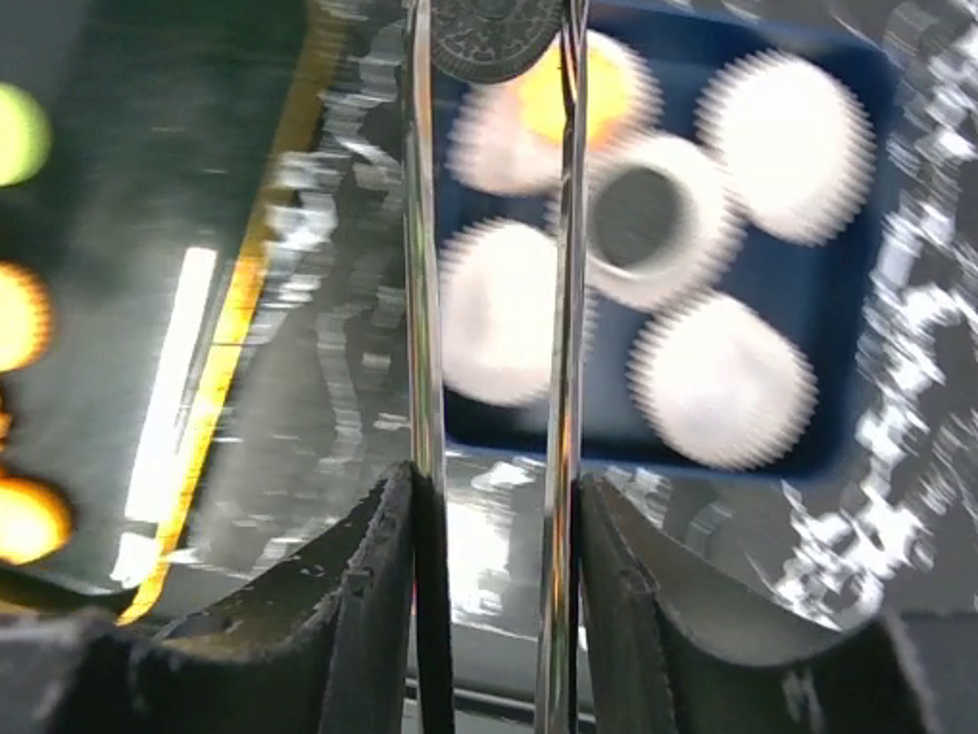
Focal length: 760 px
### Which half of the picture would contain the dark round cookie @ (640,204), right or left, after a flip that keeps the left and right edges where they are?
right

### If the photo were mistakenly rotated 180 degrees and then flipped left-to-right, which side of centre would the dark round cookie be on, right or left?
right

